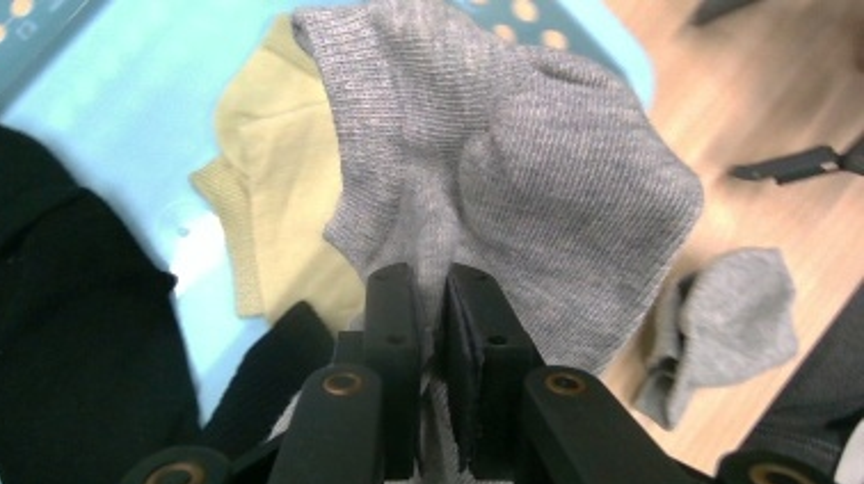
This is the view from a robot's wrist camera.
Would rotating the camera to the right push the black cloth at x=814, y=414 further from the centre of view?
No
After spinning the image a full circle, would the black cloth at x=814, y=414 lie left or right of centre?
Right
